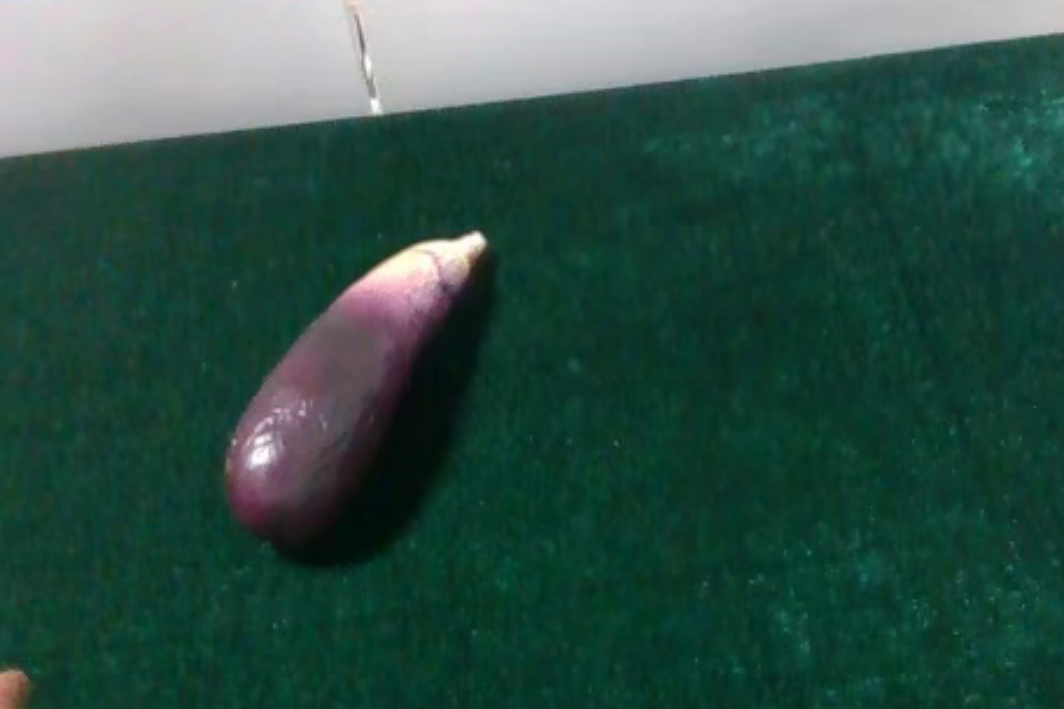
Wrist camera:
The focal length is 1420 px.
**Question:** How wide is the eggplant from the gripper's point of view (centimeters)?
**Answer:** 4.0

